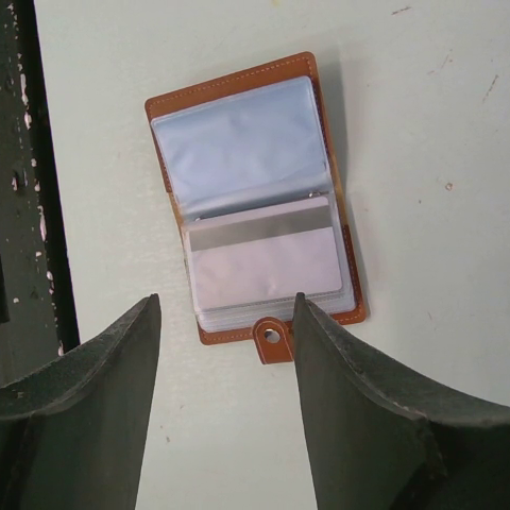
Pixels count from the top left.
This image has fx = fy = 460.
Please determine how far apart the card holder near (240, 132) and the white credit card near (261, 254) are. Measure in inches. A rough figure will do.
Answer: Around 3 in.
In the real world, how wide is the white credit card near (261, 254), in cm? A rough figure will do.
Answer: Around 5 cm.
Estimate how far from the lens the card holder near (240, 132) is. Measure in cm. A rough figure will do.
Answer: Around 26 cm.
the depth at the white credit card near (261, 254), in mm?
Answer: Around 268 mm.
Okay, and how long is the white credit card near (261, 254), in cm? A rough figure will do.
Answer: Around 9 cm.
